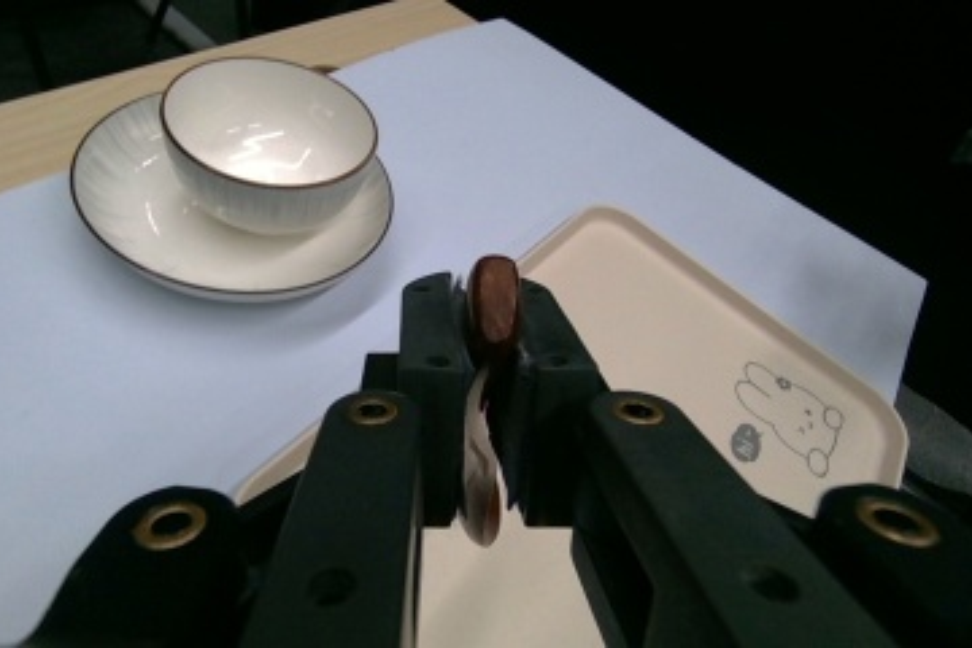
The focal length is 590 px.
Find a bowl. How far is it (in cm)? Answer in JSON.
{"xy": [265, 125], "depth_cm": 35.8}
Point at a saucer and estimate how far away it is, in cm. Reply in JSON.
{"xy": [206, 260], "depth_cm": 33.2}
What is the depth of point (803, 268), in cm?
50.7
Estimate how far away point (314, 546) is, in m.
0.05
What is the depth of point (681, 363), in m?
0.39
